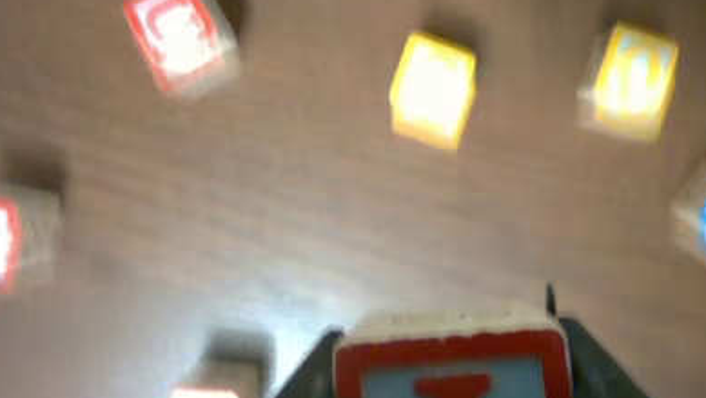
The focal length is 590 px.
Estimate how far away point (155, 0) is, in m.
0.241
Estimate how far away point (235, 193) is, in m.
0.275
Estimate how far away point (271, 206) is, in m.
0.276
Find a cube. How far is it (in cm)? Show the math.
Location: (432, 89)
Opposite edges: (394, 78), (470, 103)
Span in the image = sqrt((470 - 394)**2 + (103 - 78)**2) = 80 px
Actual span ~ 3.3 cm
Depth = focal length * actual span / span in the image = 590 * 3.3 / 80 = 24.3 cm
